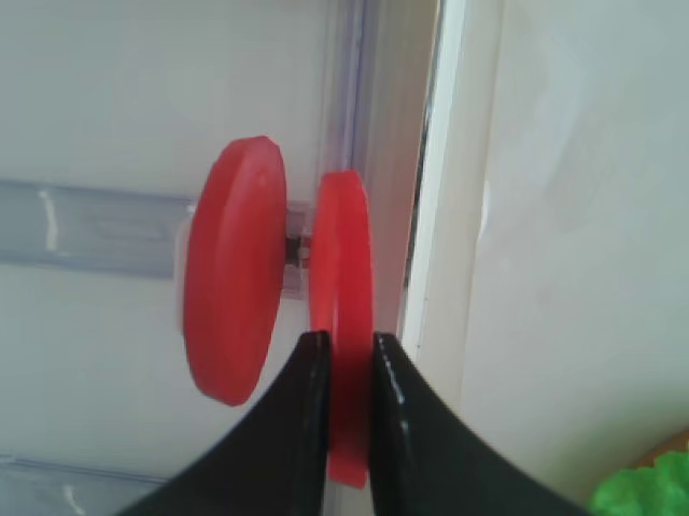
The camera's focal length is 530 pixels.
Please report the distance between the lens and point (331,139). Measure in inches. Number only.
7.7

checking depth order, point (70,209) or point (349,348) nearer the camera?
point (349,348)

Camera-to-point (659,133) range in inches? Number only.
7.3

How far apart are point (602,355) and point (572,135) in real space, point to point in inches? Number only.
3.4

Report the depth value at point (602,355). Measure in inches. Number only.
8.1

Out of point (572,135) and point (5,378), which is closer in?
point (572,135)

